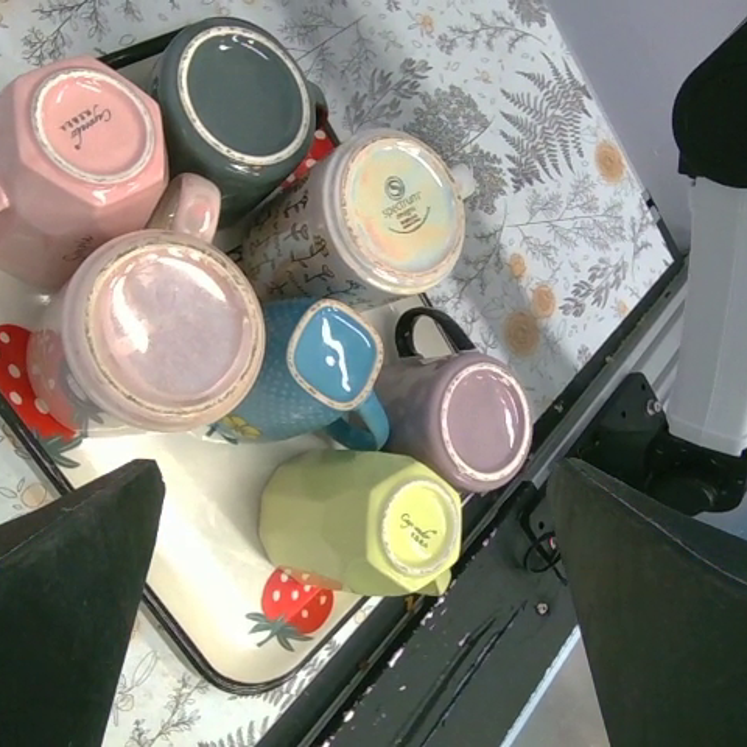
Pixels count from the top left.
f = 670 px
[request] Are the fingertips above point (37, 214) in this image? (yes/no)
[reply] No.
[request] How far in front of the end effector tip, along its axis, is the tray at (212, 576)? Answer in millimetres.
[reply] Around 80 mm to go.
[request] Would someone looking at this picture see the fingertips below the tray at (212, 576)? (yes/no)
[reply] No.
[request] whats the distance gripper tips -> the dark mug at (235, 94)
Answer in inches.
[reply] 9.8 in.
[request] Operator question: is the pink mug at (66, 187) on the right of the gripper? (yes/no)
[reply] No
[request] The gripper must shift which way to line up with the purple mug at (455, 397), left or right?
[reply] Pretty sure it's right.
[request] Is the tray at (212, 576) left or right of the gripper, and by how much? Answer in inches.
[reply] 3.5 in left, approximately.
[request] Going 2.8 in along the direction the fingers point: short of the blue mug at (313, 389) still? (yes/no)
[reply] Yes
